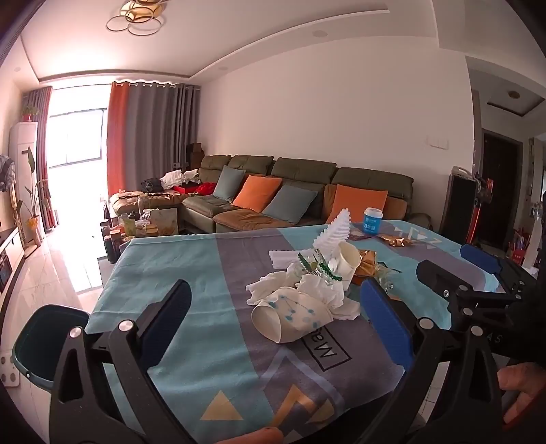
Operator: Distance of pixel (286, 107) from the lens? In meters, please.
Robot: I'd say 2.26 m.
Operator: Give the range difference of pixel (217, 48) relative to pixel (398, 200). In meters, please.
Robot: 0.73 m behind.
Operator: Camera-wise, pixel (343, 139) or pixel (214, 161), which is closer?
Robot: Pixel (343, 139) is closer.
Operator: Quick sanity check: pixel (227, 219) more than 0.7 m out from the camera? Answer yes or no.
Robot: yes
